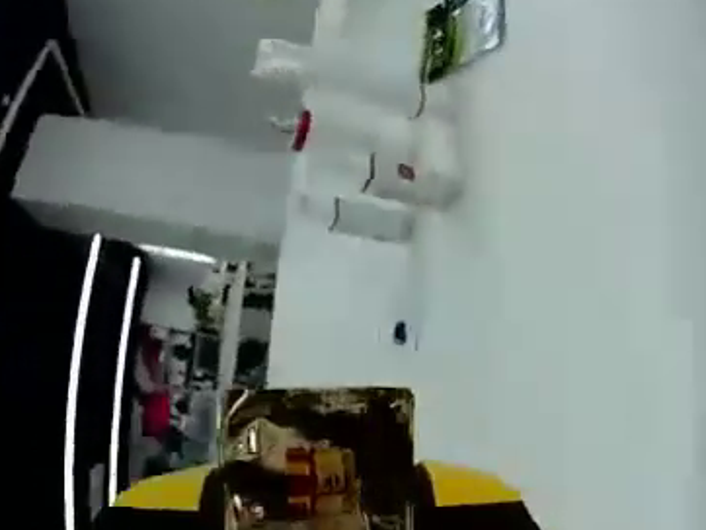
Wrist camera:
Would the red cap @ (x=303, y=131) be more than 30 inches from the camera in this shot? no
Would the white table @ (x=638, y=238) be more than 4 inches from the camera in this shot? yes
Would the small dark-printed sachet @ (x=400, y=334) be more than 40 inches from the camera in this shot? no
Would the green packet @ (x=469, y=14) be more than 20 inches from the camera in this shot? no
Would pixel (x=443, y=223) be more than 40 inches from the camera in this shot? no
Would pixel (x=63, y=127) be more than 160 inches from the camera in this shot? no
